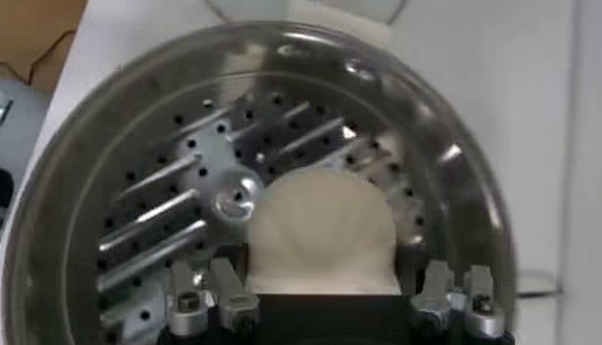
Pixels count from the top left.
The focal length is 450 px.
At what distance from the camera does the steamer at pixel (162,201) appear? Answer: Looks like 321 millimetres.
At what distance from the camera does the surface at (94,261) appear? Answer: Looks like 306 millimetres.
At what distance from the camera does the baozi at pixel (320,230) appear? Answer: Looks like 225 millimetres.
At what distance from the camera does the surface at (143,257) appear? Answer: Looks like 313 millimetres.
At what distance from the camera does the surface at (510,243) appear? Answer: Looks like 283 millimetres.
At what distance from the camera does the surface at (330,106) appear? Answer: Looks like 347 millimetres.
